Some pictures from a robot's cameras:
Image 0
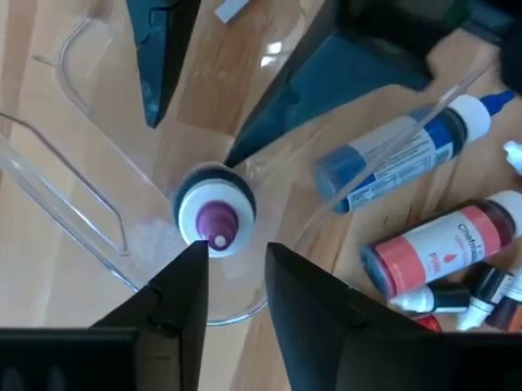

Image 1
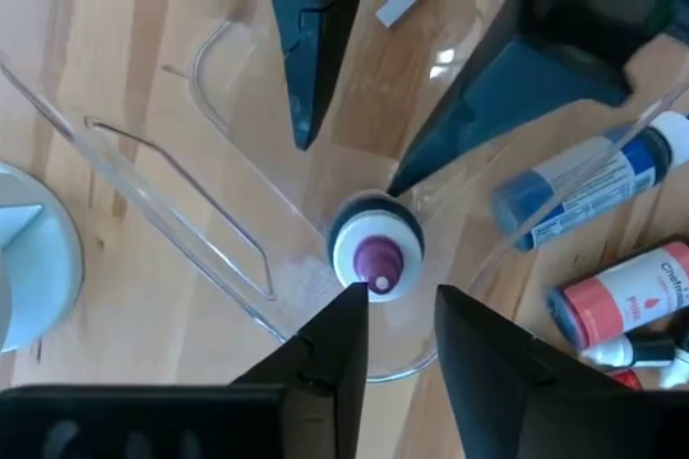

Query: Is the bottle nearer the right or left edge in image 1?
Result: right
